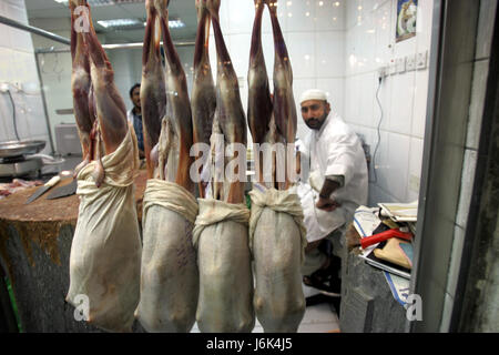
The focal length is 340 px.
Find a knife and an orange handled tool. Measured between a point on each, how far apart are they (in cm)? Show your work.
Knife: pixel (43, 189), depth ≈ 183.1 cm
Orange handled tool: pixel (386, 236), depth ≈ 153.3 cm
Gap across the image ≈ 172.5 cm
Depth gap = 183.1 - 153.3 = 29.8 cm
Straight-line distance = √(gap across the image² + depth gap²) = √(172.5² + 29.8²) = 175.1 cm
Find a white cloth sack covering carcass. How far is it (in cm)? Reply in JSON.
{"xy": [107, 241], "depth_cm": 106.2}
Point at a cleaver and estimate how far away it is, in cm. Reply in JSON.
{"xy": [64, 191], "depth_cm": 174.5}
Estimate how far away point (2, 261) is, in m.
1.68
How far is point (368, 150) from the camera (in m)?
2.27
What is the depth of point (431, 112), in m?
1.08
